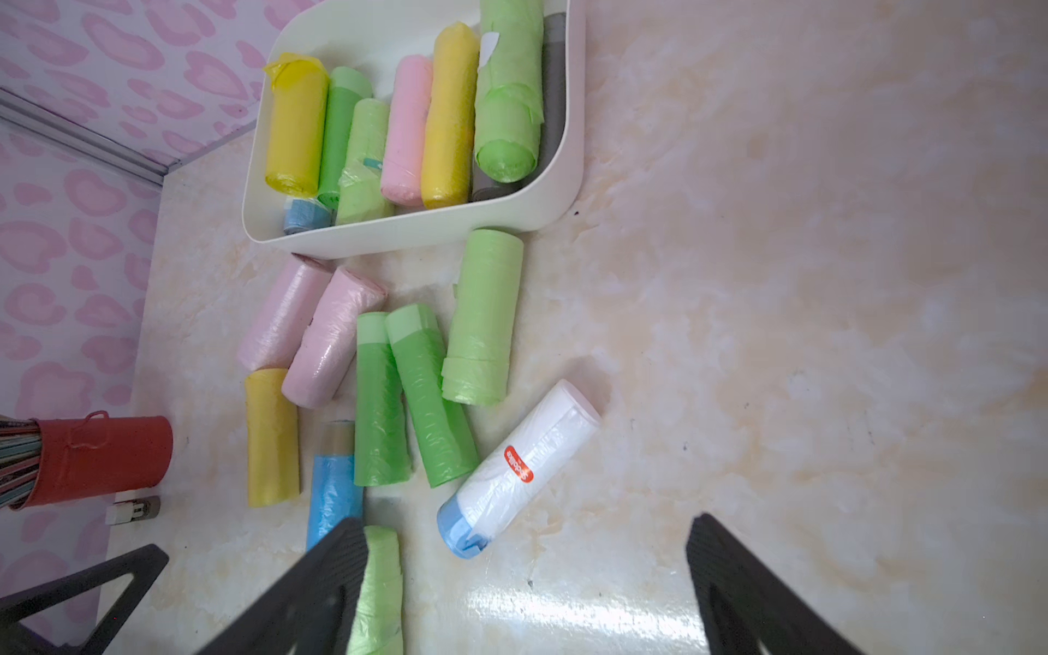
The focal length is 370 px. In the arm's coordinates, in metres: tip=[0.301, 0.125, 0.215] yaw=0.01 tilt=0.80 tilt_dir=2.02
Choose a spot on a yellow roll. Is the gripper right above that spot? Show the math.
Yellow roll: at (271, 410)
Where the gripper would land: (630, 466)
Gap right in the image ≈ -0.357 m
Gap up in the image ≈ 0.040 m
Image right, in the arm's axes = (cos(yaw), sin(yaw)) = (cos(0.01), sin(0.01)) = (1.000, 0.010)
Image up, in the arm's axes = (-sin(yaw), cos(yaw)) = (-0.010, 1.000)
Move = gap right × image right + gap up × image up = -0.357 × (1.000, 0.010) + 0.040 × (-0.010, 1.000) = (-0.357, 0.036) m
Target = tip + move = (0.301, 0.125) + (-0.357, 0.036) = (-0.056, 0.161) m
Length of the move = √((-0.357)² + 0.036²) = 0.359 m
Lined up (within 0.02 m)? 0.359 ≥ 0.02, so no
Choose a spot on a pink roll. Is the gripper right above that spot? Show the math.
Pink roll: at (271, 342)
Where the gripper would land: (630, 466)
Gap right in the image ≈ -0.361 m
Gap up in the image ≈ 0.106 m
Image right, in the arm's axes = (cos(yaw), sin(yaw)) = (cos(0.01), sin(0.01)) = (1.000, 0.010)
Image up, in the arm's axes = (-sin(yaw), cos(yaw)) = (-0.010, 1.000)
Move = gap right × image right + gap up × image up = -0.361 × (1.000, 0.010) + 0.106 × (-0.010, 1.000) = (-0.362, 0.102) m
Target = tip + move = (0.301, 0.125) + (-0.362, 0.102) = (-0.061, 0.227) m
Length of the move = √((-0.362)² + 0.102²) = 0.376 m
Lined up (within 0.02 m)? 0.376 ≥ 0.02, so no
